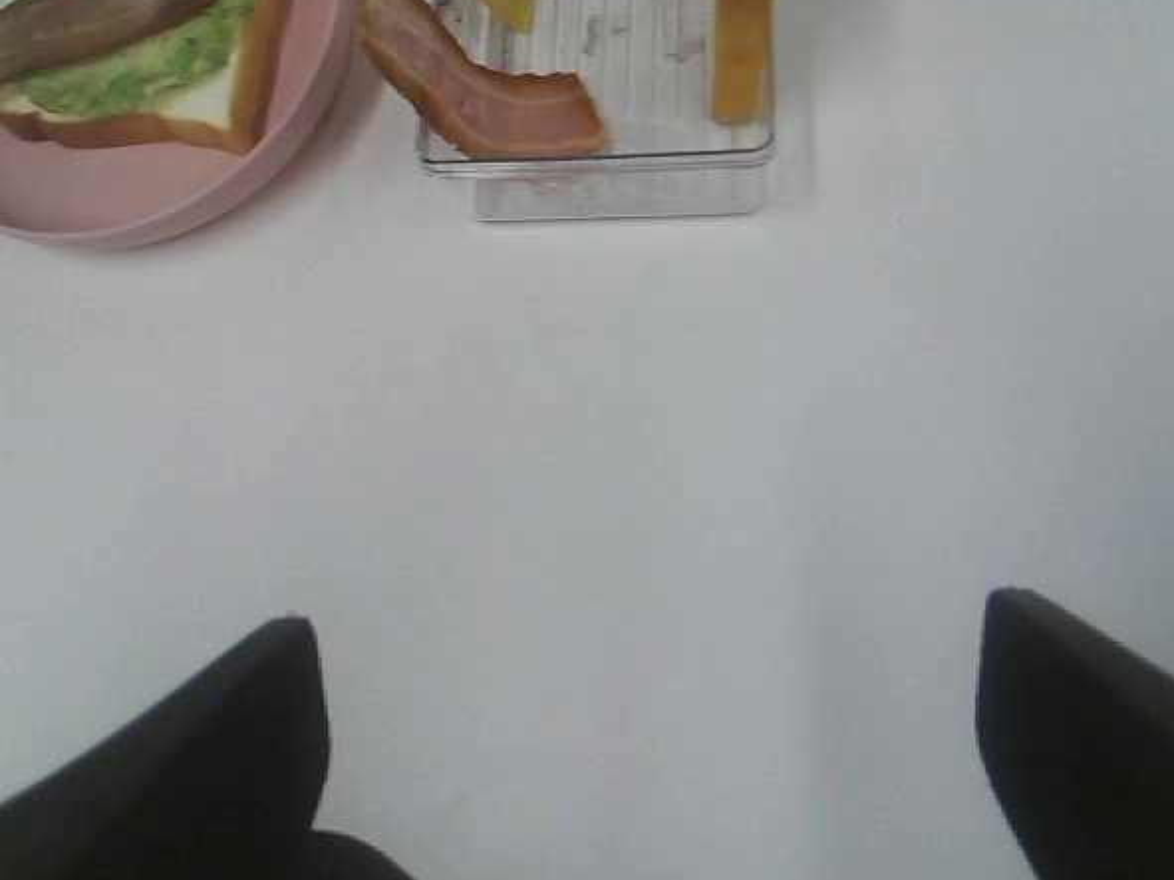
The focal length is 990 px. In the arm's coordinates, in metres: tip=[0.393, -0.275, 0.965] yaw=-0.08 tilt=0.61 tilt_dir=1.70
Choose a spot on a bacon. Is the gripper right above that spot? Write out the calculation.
Bacon: pixel (497, 114)
Going straight down, the gripper lands at: (714, 656)
Offset right in the image ≈ -0.081 m
Offset up in the image ≈ 0.208 m
Image right, in the arm's axes = (cos(yaw), sin(yaw)) = (cos(-0.08), sin(-0.08)) = (0.997, -0.080)
Image up, in the arm's axes = (-sin(yaw), cos(yaw)) = (0.080, 0.997)
Move = offset right × image right + offset up × image up = -0.081 × (0.997, -0.080) + 0.208 × (0.080, 0.997) = (-0.064, 0.214) m
New position = tip + move = (0.393, -0.275) + (-0.064, 0.214) = (0.329, -0.061) m
Length of the move = √((-0.064)² + 0.214²) = 0.223 m
Lined up (within 0.02 m)? 0.223 ≥ 0.02, so no
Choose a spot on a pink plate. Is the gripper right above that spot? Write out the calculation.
Pink plate: pixel (122, 197)
Going straight down, the gripper lands at: (714, 656)
Offset right in the image ≈ -0.252 m
Offset up in the image ≈ 0.193 m
Image right, in the arm's axes = (cos(yaw), sin(yaw)) = (cos(-0.08), sin(-0.08)) = (0.997, -0.080)
Image up, in the arm's axes = (-sin(yaw), cos(yaw)) = (0.080, 0.997)
Move = offset right × image right + offset up × image up = -0.252 × (0.997, -0.080) + 0.193 × (0.080, 0.997) = (-0.236, 0.213) m
New position = tip + move = (0.393, -0.275) + (-0.236, 0.213) = (0.157, -0.062) m
Length of the move = √((-0.236)² + 0.213²) = 0.318 m
Lined up (within 0.02 m)? 0.318 ≥ 0.02, so no
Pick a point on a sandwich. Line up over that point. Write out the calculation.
Sandwich: pixel (191, 82)
Going straight down, the gripper lands at: (714, 656)
Offset right in the image ≈ -0.216 m
Offset up in the image ≈ 0.236 m
Image right, in the arm's axes = (cos(yaw), sin(yaw)) = (cos(-0.08), sin(-0.08)) = (0.997, -0.080)
Image up, in the arm's axes = (-sin(yaw), cos(yaw)) = (0.080, 0.997)
Move = offset right × image right + offset up × image up = -0.216 × (0.997, -0.080) + 0.236 × (0.080, 0.997) = (-0.196, 0.253) m
New position = tip + move = (0.393, -0.275) + (-0.196, 0.253) = (0.197, -0.022) m
Length of the move = √((-0.196)² + 0.253²) = 0.320 m
Lined up already (within 0.02 m)? 0.320 ≥ 0.02, so no
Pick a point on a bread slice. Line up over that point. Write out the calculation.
Bread slice: pixel (219, 114)
Going straight down, the gripper lands at: (714, 656)
Offset right in the image ≈ -0.201 m
Offset up in the image ≈ 0.221 m
Image right, in the arm's axes = (cos(yaw), sin(yaw)) = (cos(-0.08), sin(-0.08)) = (0.997, -0.080)
Image up, in the arm's axes = (-sin(yaw), cos(yaw)) = (0.080, 0.997)
Move = offset right × image right + offset up × image up = -0.201 × (0.997, -0.080) + 0.221 × (0.080, 0.997) = (-0.183, 0.236) m
New position = tip + move = (0.393, -0.275) + (-0.183, 0.236) = (0.210, -0.039) m
Length of the move = √((-0.183)² + 0.236²) = 0.299 m
Lined up already (within 0.02 m)? 0.299 ≥ 0.02, so no
